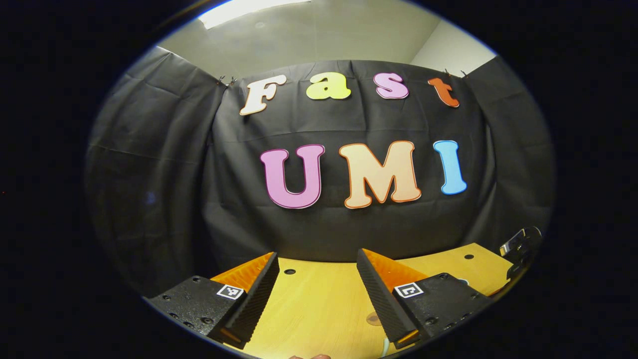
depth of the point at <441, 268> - 456 millimetres
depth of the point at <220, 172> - 735 millimetres
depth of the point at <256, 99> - 769 millimetres
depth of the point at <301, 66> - 768 millimetres
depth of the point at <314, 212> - 684 millimetres
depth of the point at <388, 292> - 65 millimetres
